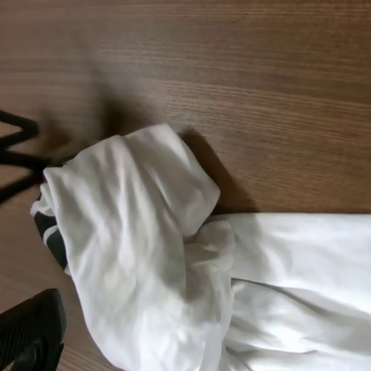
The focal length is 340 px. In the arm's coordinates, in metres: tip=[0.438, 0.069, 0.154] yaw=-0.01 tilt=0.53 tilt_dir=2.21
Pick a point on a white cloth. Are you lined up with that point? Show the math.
White cloth: at (149, 237)
Where the gripper would land: (304, 229)
Gap right in the picture: about -0.092 m
Gap up in the picture: about -0.002 m
Picture right, in the arm's axes = (cos(yaw), sin(yaw)) = (cos(-0.01), sin(-0.01)) = (1.000, -0.010)
Picture up, in the arm's axes = (-sin(yaw), cos(yaw)) = (0.010, 1.000)
Move = gap right * picture right + gap up * picture up = -0.092 * (1.000, -0.010) + (-0.002) * (0.010, 1.000) = (-0.092, -0.001) m
Target = tip + move = (0.438, 0.069) + (-0.092, -0.001) = (0.346, 0.068) m
Length of the move = sqrt((-0.092)^2 + (-0.001)^2) = 0.092 m
Lined up (within 0.02 m)? 0.092 >= 0.02, so no
